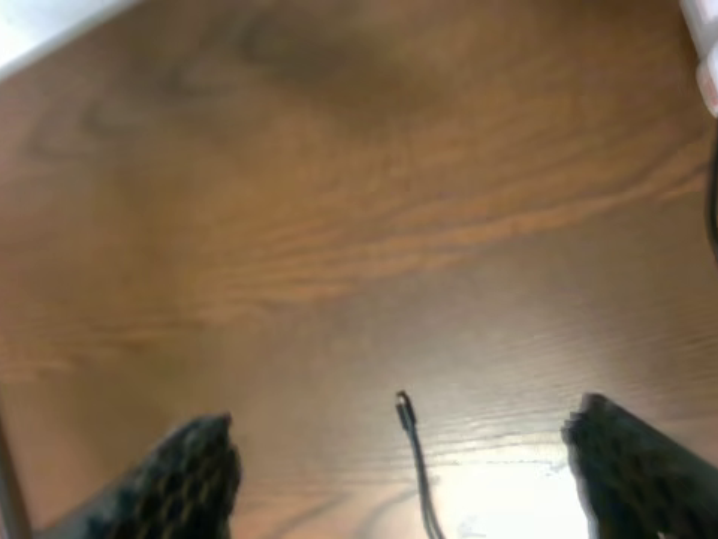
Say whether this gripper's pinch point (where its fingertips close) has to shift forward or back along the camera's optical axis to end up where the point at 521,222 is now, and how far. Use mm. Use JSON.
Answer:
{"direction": "forward", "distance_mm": 291}

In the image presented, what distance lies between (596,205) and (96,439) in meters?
0.56

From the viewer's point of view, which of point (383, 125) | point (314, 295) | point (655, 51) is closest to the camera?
point (655, 51)

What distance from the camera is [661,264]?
13.80 inches

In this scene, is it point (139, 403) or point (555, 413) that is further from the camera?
point (139, 403)

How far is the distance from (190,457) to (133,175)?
1.649 feet

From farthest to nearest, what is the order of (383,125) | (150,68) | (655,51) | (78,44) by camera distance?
(78,44) → (150,68) → (383,125) → (655,51)

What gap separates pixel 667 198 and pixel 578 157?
7.2 cm

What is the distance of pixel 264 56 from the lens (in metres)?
0.46

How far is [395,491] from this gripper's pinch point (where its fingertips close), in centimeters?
37.3

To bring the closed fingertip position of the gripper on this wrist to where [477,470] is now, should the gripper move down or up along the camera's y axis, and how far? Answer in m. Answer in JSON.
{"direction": "down", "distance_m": 0.135}

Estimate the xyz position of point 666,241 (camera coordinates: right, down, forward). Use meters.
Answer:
(0.230, -0.021, 0.349)

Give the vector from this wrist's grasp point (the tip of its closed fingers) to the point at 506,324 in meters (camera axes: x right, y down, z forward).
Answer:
(0.116, 0.010, 0.297)

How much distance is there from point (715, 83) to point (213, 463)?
35.8 cm

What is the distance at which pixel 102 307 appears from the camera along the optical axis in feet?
1.77

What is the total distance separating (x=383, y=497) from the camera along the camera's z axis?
0.43 meters

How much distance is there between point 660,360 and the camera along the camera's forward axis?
0.35 metres

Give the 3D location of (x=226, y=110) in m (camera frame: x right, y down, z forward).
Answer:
(-0.129, -0.156, 0.480)

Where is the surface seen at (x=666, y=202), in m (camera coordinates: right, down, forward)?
(0.230, -0.050, 0.348)

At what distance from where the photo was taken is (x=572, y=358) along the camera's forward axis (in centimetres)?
37.5

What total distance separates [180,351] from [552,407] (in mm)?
361

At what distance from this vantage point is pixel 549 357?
381 mm

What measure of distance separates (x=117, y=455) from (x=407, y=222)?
1.333ft

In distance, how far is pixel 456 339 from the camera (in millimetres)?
407

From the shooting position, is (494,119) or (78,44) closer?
(494,119)

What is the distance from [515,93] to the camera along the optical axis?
1.262 feet

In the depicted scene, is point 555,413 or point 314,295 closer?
point 555,413
